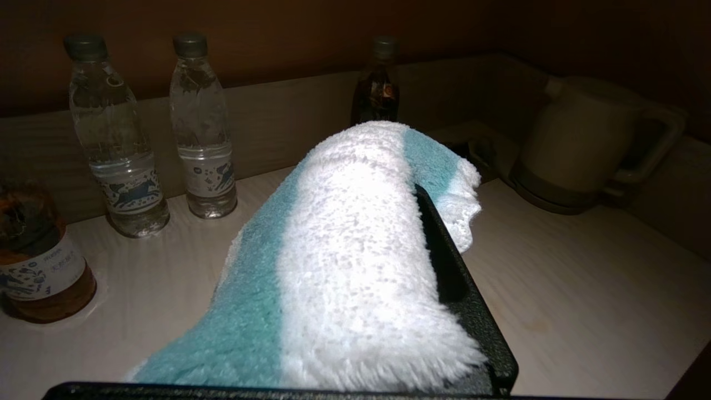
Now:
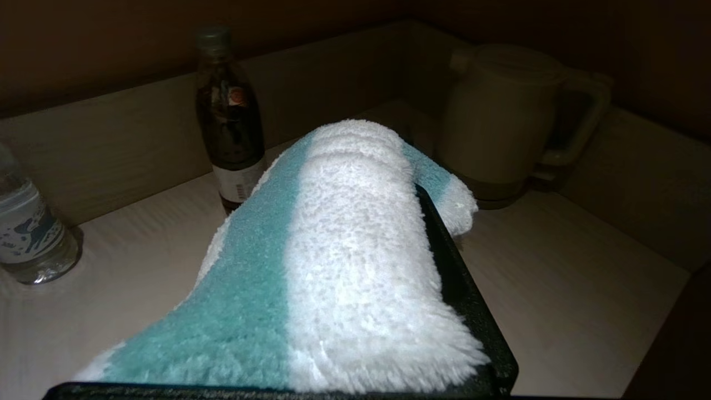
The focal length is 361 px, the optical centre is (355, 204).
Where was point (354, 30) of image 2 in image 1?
[456, 56]
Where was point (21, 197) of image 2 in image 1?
[224, 145]
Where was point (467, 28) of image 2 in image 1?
[552, 64]
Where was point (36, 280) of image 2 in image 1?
[209, 214]
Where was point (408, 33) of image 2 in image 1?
[496, 64]
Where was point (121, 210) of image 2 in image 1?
[262, 175]
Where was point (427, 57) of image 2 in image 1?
[511, 86]
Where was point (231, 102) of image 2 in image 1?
[385, 94]
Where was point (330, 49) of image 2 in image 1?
[436, 69]
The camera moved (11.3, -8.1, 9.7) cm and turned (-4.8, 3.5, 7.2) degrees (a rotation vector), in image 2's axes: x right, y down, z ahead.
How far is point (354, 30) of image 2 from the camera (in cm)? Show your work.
Match in image 1: (456, 56)
Lens distortion: small
With the camera's turn undone = (456, 56) rotated by (4.8, -3.5, -7.2) degrees = (415, 11)
Shift in x = 415 - 354 = 61 px
Pixels from centre = 415 - 355 = 60 px
Depth = (focal length * move right - pixels from centre * move ahead) / shift = (361 * 11.3 - 60 * 9.7) / 61 = (4079.3 - 582) / 61 = 3497.3 / 61 = 57.3 cm
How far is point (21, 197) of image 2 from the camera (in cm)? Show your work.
Match in image 1: (224, 145)
Lens distortion: small
With the camera's turn undone = (224, 145) rotated by (4.8, -3.5, -7.2) degrees = (188, 131)
Shift in x = 188 - 21 = 167 px
Pixels from centre = 188 - 355 = -167 px
Depth = (focal length * move right - pixels from centre * move ahead) / shift = (361 * 11.3 - (-167) * 9.7) / 167 = (4079.3 - (-1619.9)) / 167 = 5699.2 / 167 = 34.1 cm
